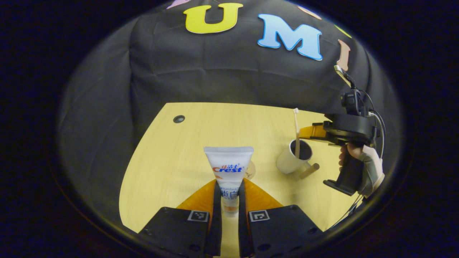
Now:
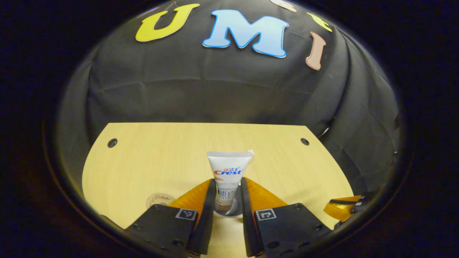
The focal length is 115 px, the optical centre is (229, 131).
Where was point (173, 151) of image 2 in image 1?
[245, 122]
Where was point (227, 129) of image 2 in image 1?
[280, 111]
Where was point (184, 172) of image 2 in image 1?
[257, 136]
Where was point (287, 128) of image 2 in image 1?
[320, 115]
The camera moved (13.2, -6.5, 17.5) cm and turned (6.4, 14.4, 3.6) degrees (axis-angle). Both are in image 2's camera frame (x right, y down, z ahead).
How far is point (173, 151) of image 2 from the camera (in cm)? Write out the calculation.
Same point in image 1: (245, 122)
Lens distortion: too large to triangulate
Depth ≈ 35.5 cm
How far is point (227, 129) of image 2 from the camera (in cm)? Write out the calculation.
Same point in image 1: (280, 111)
Lens distortion: too large to triangulate
Depth ≈ 49.3 cm
